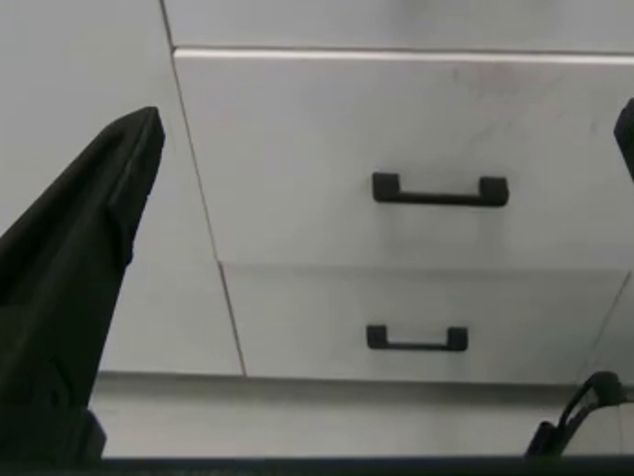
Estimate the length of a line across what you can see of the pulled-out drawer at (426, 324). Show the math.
True size ≈ 35.6 cm
Endpoints: (235, 322), (599, 327)
Size in pixels = sqrt((599 - 235)^2 + (327 - 322)^2) = 364 px
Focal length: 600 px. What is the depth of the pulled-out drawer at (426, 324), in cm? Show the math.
Distance from the camera = focal length * true size / size in pixels = 600 * 35.6 / 364 = 58.7 cm
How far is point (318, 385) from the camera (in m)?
0.74
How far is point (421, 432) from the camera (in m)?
0.70
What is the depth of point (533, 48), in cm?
38.6
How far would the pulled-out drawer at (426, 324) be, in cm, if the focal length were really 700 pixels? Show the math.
Distance from the camera = focal length * true size / size in pixels = 700 * 35.6 / 364 = 68.5 cm
